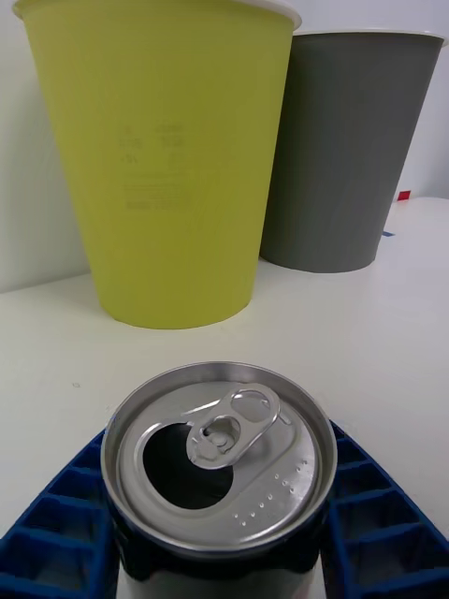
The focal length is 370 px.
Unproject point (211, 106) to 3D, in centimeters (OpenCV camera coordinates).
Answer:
(-0.7, -12.5, 23.3)

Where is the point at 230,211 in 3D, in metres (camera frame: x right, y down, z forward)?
(0.006, -0.069, 0.282)

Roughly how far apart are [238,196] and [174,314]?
111 mm

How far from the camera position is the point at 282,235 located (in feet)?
1.41

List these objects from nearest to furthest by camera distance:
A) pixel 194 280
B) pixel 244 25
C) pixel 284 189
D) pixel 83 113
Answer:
pixel 244 25, pixel 83 113, pixel 194 280, pixel 284 189

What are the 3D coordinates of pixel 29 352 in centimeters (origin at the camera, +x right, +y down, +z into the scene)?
(-15.4, 4.1, 29.1)

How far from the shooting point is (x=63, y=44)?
0.22m

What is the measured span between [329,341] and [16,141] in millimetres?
336

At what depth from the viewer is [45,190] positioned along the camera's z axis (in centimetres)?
36.9

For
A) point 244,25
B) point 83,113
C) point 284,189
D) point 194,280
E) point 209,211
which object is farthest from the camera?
point 284,189

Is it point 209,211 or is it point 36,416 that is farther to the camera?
point 209,211

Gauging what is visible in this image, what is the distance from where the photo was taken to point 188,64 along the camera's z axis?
0.705 feet

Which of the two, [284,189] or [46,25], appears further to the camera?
[284,189]

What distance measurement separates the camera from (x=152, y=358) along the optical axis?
11.25 inches

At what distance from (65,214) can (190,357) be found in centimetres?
22.3

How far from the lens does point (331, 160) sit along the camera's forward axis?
367mm

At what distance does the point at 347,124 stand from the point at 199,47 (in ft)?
0.62

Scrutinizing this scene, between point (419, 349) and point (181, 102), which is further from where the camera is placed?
point (419, 349)

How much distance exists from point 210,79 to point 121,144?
0.229ft

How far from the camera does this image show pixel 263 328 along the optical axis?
12.73 inches

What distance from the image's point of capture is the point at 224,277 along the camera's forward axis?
0.31 meters

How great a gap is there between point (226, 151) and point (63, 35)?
11.7cm

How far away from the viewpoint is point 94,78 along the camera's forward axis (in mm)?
221
